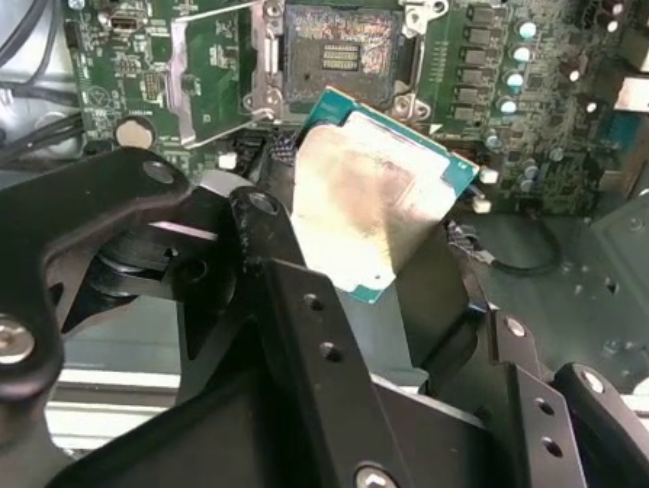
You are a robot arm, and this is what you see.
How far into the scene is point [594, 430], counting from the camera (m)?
0.101 meters from the camera.
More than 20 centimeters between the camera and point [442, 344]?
nope
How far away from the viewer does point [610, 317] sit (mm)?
About 274 millimeters.
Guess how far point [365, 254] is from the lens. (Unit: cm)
Point [365, 254] sits about 15.5 centimeters away.
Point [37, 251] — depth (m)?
That's 0.073 meters.
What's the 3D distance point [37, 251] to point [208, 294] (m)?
Roughly 0.040 meters in a straight line.
